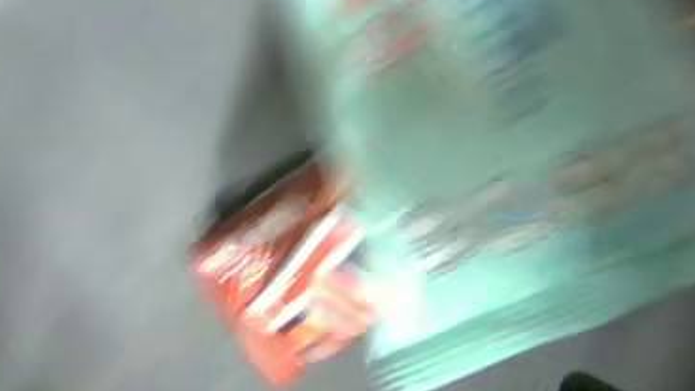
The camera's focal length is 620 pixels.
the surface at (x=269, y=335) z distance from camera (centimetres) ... 15.7
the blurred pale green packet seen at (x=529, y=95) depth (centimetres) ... 12.3
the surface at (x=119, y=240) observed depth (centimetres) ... 16.6
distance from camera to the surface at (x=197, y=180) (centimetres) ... 16.3
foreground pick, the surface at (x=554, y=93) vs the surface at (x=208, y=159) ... surface at (x=554, y=93)
